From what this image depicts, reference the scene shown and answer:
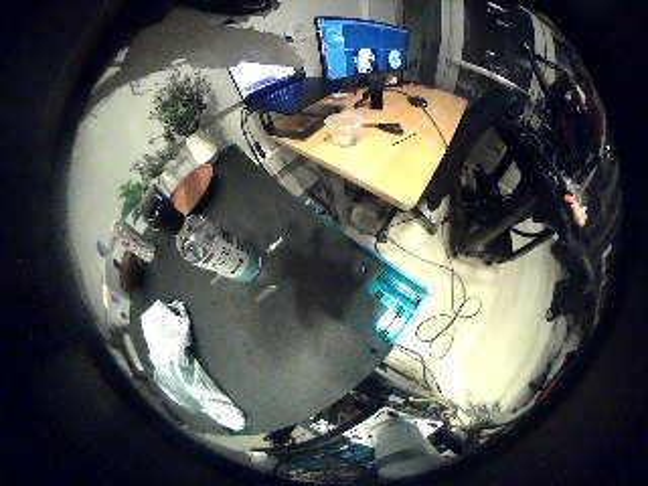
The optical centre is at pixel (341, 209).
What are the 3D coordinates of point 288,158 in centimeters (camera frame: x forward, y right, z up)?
(93.9, -36.3, 30.5)

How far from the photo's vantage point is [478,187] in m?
1.03

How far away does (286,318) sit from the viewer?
0.672 ft

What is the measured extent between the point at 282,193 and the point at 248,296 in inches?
9.70

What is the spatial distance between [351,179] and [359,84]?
0.98 meters

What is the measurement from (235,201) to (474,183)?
1630 millimetres

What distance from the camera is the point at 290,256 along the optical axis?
270 millimetres

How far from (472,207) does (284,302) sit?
130.1cm

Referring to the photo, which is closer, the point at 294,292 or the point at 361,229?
the point at 294,292

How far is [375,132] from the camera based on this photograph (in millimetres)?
513

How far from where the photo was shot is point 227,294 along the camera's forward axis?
226mm

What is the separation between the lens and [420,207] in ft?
3.58

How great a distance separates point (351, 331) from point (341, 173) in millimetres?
366

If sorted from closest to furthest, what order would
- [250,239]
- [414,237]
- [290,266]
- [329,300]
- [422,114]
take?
[329,300], [290,266], [250,239], [422,114], [414,237]

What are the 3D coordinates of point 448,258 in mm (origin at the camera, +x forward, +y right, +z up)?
(931, 760, -383)

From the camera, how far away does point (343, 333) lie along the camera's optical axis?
18.9 cm

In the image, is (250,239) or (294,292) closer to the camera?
(294,292)

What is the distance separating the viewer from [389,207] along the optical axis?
1.21 m

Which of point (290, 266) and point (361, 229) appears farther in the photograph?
point (361, 229)

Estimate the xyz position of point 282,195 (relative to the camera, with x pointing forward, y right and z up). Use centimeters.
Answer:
(36.2, -15.3, 2.5)

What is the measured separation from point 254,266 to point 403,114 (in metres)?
0.78

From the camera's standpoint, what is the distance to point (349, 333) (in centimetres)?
18.9

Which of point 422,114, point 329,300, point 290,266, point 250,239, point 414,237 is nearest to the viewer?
point 329,300
